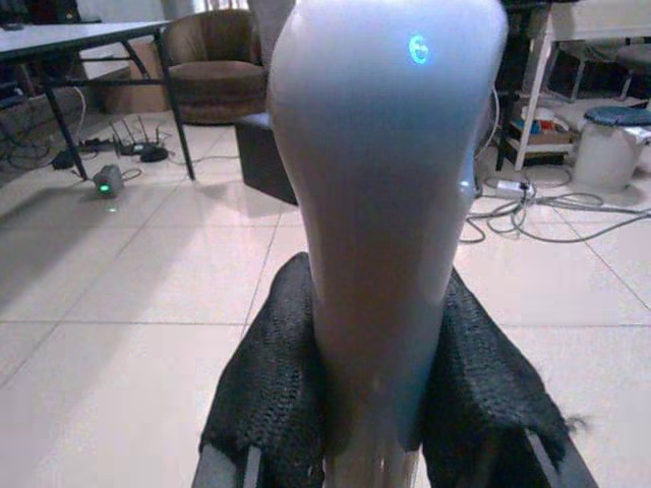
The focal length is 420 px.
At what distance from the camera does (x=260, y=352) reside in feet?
0.198

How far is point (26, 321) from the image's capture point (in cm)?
106.4

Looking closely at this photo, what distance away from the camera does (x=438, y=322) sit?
0.198ft

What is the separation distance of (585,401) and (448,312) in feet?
3.026

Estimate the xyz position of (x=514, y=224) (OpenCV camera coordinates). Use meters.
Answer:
(0.605, -0.065, 1.357)

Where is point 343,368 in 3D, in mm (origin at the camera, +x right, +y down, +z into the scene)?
(2, 18, 61)

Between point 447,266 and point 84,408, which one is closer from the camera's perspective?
point 447,266

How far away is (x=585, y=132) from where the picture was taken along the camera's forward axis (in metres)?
1.502

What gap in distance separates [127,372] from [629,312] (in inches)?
45.82

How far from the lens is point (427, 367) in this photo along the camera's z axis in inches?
2.47

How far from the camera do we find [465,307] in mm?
68

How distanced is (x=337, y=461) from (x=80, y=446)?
894mm

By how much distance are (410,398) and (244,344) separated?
27mm

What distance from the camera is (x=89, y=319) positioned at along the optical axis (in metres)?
1.059

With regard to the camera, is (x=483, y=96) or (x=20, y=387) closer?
(x=483, y=96)

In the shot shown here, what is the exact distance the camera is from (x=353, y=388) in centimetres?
6.2
